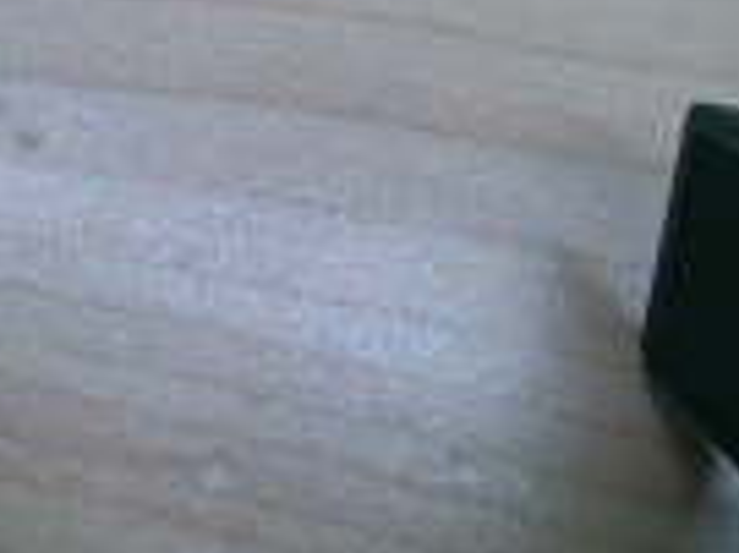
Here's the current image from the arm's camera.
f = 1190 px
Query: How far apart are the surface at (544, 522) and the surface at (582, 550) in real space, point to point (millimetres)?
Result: 3 millimetres.
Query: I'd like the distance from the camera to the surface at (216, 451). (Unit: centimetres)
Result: 9.8 centimetres.
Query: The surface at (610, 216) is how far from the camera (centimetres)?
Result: 11.3 centimetres.
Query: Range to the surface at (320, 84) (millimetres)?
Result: 112 millimetres.
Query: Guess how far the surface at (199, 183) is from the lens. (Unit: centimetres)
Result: 10.6 centimetres.
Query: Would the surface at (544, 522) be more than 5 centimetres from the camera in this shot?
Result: Yes.
